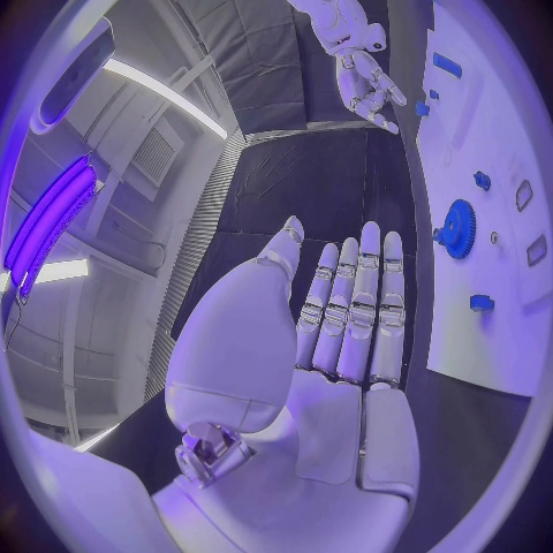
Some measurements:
Quick sanity check: pixel (197, 167) more than 0.72 m out from the camera? Return a boolean.
True

What is the distance between the camera and pixel (289, 108)? No need to be exact.
About 0.9 m from the camera.

Less than 1.2 m between the lens and pixel (153, 188)? Return a boolean.
False

Could you estimate how much farther pixel (195, 158) is from the camera than pixel (269, 186)? No need to be exact.
My estimate is 0.7 m.

